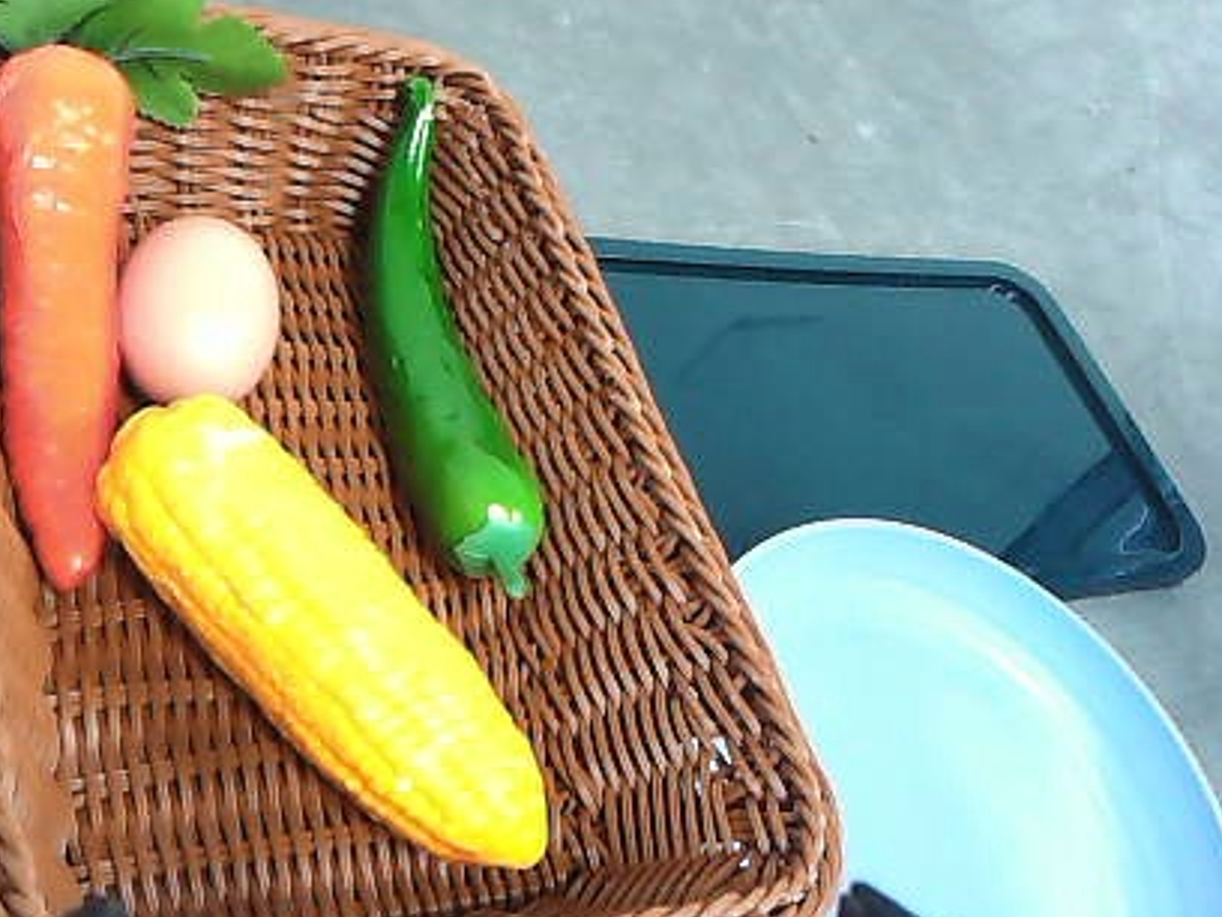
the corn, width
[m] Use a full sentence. The width of the corn is 0.044 m.
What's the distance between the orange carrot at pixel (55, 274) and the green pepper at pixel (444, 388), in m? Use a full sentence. In the real scene, the orange carrot and the green pepper are separated by 0.108 m, point to point.
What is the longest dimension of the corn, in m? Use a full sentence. The longest visible dimension of the corn is 0.140 m.
